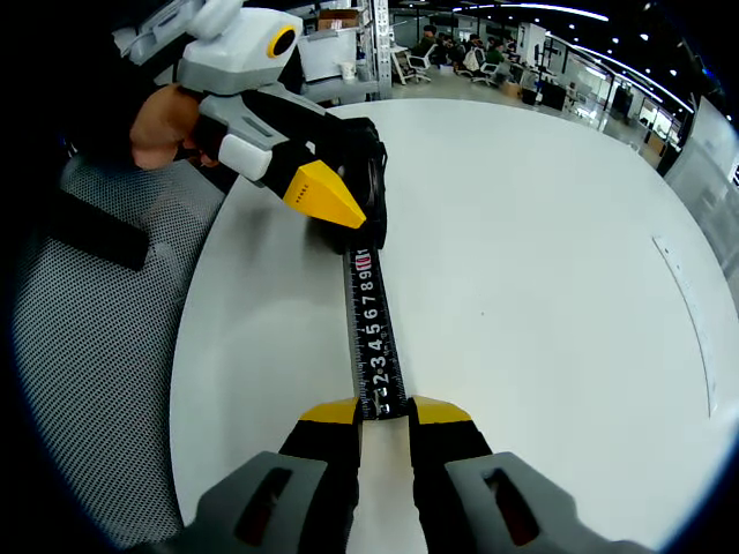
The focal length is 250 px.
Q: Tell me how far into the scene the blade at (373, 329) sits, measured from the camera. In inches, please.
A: It's roughly 5.3 inches from the lens.
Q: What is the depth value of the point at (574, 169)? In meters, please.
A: It's about 0.258 meters away.
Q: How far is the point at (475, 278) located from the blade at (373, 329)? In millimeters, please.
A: It's about 83 millimeters.
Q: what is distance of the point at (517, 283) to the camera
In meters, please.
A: Estimated at 0.161 meters.
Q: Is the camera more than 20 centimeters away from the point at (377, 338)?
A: nope
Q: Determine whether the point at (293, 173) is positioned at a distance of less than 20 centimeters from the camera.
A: yep
